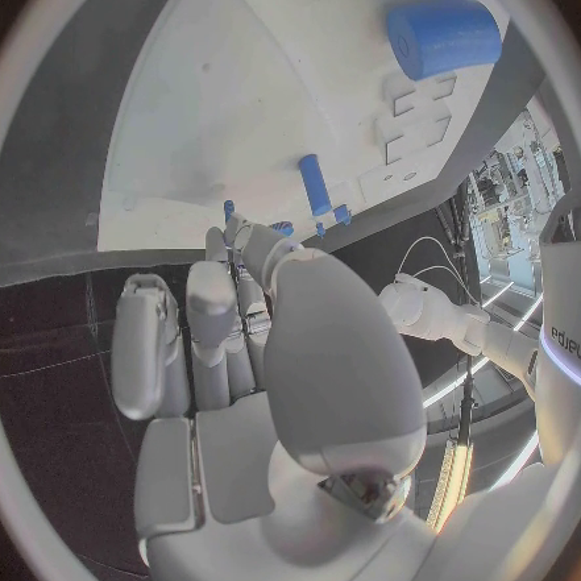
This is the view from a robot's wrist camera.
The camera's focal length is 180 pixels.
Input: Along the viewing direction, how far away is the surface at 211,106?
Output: Around 2.8 inches
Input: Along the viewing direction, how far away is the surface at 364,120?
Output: Around 4.4 inches
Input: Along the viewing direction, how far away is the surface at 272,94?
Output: Around 3.1 inches
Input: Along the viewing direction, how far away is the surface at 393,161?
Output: Around 5.6 inches
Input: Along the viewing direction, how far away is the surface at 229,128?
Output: Around 3.6 inches
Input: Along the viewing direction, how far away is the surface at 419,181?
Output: Around 10.1 inches
